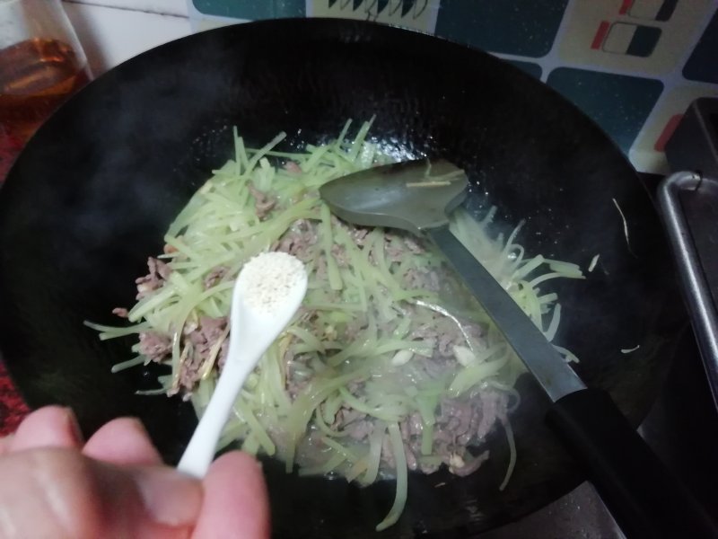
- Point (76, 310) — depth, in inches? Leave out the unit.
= 11.4
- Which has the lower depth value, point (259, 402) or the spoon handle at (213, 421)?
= spoon handle at (213, 421)
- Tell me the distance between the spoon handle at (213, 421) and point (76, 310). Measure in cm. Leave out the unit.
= 9.1
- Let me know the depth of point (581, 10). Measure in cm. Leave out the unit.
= 34.4
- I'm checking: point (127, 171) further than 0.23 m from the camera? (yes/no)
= Yes
